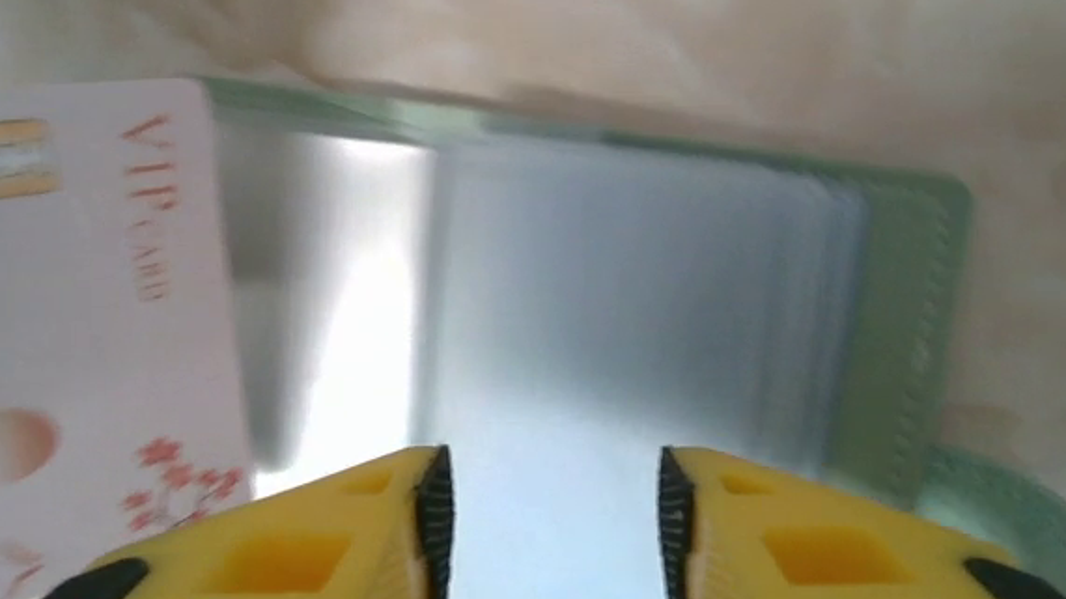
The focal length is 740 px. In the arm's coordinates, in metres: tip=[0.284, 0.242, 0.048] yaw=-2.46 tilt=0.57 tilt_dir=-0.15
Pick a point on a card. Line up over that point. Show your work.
Card: at (101, 417)
Going straight down, the gripper lands at: (638, 403)
Gap right in the picture ≈ -0.073 m
Gap up in the picture ≈ 0.002 m
Picture right, in the arm's axes = (cos(yaw), sin(yaw)) = (cos(-2.46), sin(-2.46)) = (-0.777, -0.630)
Picture up, in the arm's axes = (-sin(yaw), cos(yaw)) = (0.630, -0.777)
Move = gap right · picture right + gap up · picture up = -0.073 · (-0.777, -0.630) + 0.002 · (0.630, -0.777) = (0.058, 0.044) m
Goal = tip + move = (0.284, 0.242) + (0.058, 0.044) = (0.342, 0.286) m
Distance to move = √(0.058² + 0.044²) = 0.073 m
Lined up before moving (within 0.02 m)? 0.073 ≥ 0.02, so no
